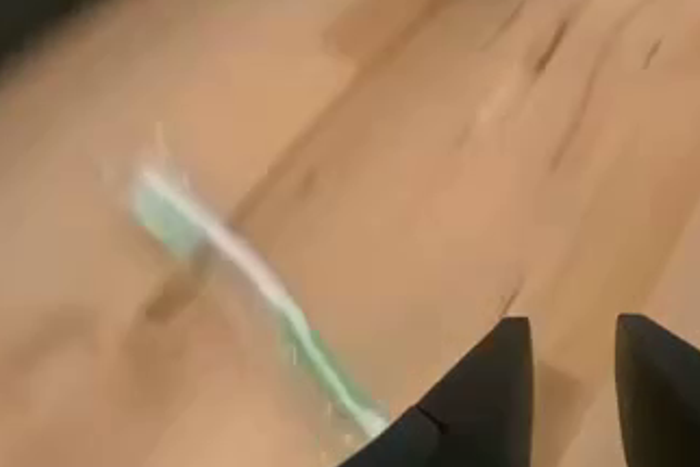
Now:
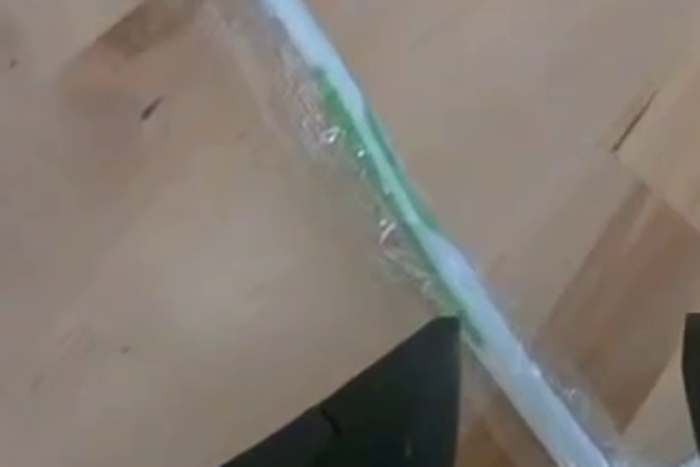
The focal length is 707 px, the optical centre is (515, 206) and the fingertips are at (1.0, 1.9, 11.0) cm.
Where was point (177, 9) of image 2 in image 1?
[189, 286]
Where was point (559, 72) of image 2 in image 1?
[450, 279]
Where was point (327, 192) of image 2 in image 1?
[289, 392]
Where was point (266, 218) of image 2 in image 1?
[250, 415]
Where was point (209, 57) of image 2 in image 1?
[211, 312]
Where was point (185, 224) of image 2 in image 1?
[199, 428]
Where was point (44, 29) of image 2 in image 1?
[105, 313]
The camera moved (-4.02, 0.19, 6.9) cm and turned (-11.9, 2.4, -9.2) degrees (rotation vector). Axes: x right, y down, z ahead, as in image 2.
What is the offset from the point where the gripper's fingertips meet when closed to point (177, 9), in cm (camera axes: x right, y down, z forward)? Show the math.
Match in image 1: (189, 286)
Lens distortion: small
With the camera's turn undone = (189, 286) rotated by (11.9, -2.4, 9.2) degrees = (153, 82)
Disparity in y = 82 − 9 = 73 px
Pixels from centre = 82 − 206 = -124 px
Depth = (focal length × move down − pixels from centre × move ahead) ÷ disparity = (707 × 0.19 − (-124) × 6.9) ÷ 73 = (134.33 − (-855.6)) ÷ 73 = 989.93 ÷ 73 = 13.6 cm
Right of the camera = (x − centre x) × depth ÷ focal length = (177 − 515) × 13.6 ÷ 707 = -6.5 cm
Down from the camera = (y − centre y) × depth ÷ focal length = (9 − 206) × 13.6 ÷ 707 = -3.8 cm
Offset = (right, down, depth) − fingertips = (-6.5, -3.8, 13.6) − (1.0, 1.9, 11.0) = (-7.5, -5.7, 2.6) cm
Between the fingers? no
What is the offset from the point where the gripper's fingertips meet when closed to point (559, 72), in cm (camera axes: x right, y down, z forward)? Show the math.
Match in image 1: (450, 279)
Lens distortion: small
With the camera's turn undone = (450, 279) rotated by (11.9, -2.4, 9.2) degrees = (421, 118)
Disparity in x = 421 − 559 = -138 px
Pixels from centre = 421 − 515 = -94 px
Depth = (focal length × move right − pixels from centre × move ahead) ÷ disparity = (707 × (-4.02) − (-94) × 6.9) ÷ (-138) = (-2842.14 − (-648.6)) ÷ (-138) = -2193.54 ÷ (-138) = 15.9 cm
Right of the camera = (x − centre x) × depth ÷ focal length = (559 − 515) × 15.9 ÷ 707 = 1.0 cm
Down from the camera = (y − centre y) × depth ÷ focal length = (72 − 206) × 15.9 ÷ 707 = -3.0 cm
Offset = (right, down, depth) − fingertips = (1.0, -3.0, 15.9) − (1.0, 1.9, 11.0) = (0.0, -4.9, 4.9) cm
Between the fingers? no
